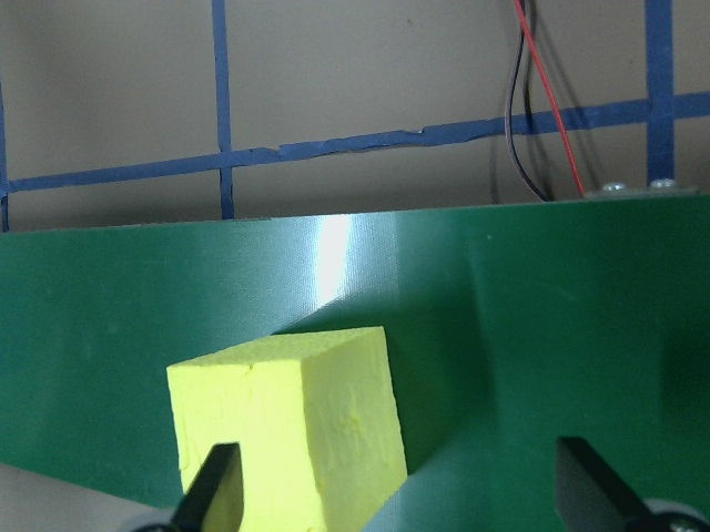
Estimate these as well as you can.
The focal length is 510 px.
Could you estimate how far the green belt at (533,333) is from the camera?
18.2 centimetres
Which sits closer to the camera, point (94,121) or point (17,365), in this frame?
Point (17,365)
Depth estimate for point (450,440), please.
19.7 centimetres
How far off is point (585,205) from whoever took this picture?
17.0 centimetres
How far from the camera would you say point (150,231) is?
26.3 centimetres
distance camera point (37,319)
30.8 centimetres
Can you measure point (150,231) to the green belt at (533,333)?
19.2 centimetres
